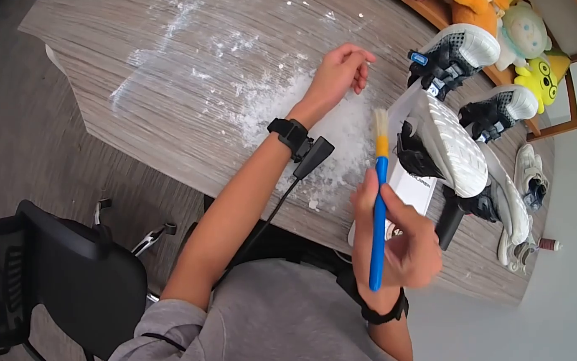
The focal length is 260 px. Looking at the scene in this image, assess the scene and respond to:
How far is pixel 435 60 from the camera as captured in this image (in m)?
0.29

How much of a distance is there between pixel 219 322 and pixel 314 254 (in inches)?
14.49

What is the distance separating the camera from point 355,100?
43.1 cm

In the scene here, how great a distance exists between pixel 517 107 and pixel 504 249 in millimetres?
453

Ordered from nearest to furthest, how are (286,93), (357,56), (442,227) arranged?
(357,56)
(286,93)
(442,227)

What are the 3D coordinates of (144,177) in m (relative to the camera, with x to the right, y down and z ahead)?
(-0.685, -0.019, 1.078)

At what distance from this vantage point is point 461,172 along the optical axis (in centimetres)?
17.8

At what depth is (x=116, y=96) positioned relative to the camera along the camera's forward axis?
0.35 meters

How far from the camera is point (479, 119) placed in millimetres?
323

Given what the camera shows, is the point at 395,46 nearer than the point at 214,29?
No

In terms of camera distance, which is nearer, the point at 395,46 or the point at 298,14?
the point at 298,14

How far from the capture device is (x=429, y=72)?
29.4 centimetres

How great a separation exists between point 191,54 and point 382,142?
0.34 metres

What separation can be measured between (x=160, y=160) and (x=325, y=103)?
261mm

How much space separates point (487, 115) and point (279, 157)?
336 mm

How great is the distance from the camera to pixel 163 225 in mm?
1021

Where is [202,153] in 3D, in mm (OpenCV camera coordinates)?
(-132, -41, 375)

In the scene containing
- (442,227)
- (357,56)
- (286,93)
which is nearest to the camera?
(357,56)

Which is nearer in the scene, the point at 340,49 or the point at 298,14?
the point at 340,49

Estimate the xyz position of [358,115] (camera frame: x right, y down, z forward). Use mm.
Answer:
(121, -116, 432)

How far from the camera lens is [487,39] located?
207 millimetres

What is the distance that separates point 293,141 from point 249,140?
3.32 inches

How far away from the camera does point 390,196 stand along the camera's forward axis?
200mm
